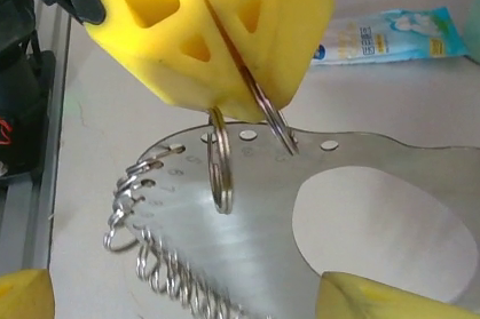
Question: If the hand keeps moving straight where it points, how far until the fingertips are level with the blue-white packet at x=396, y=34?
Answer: ~35.6 centimetres.

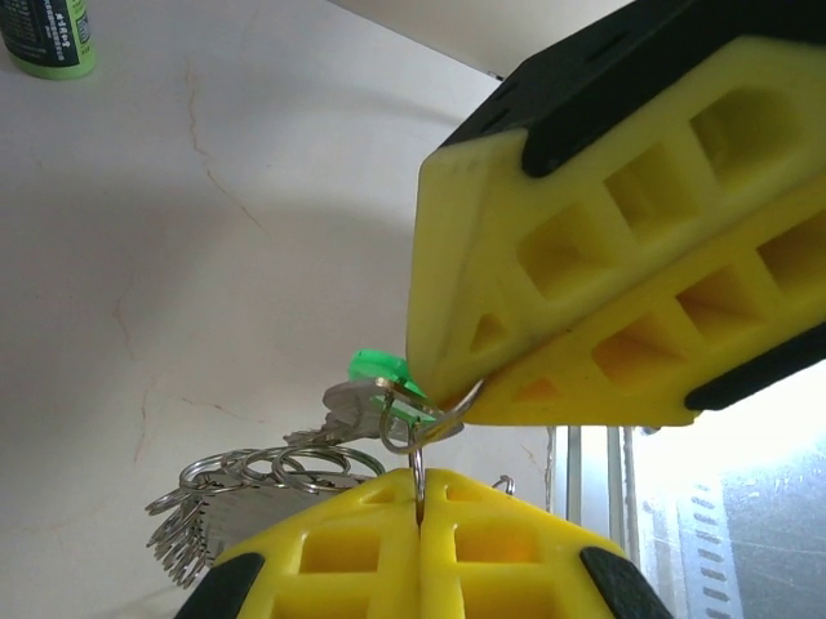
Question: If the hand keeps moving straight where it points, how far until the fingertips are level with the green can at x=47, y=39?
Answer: ~29.1 centimetres.

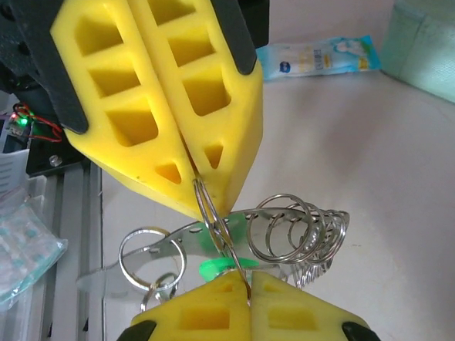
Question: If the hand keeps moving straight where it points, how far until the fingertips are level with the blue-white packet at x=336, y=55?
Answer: ~38.3 centimetres.

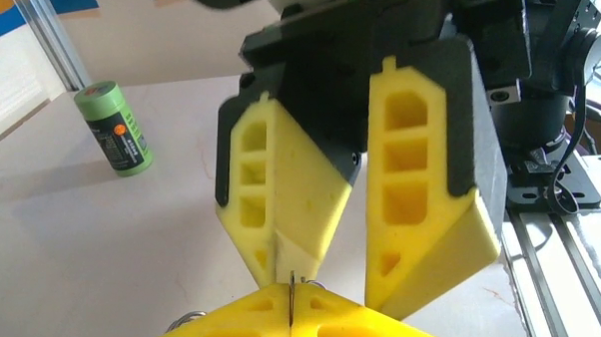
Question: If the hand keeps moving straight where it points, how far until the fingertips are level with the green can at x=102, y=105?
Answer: ~33.8 centimetres.

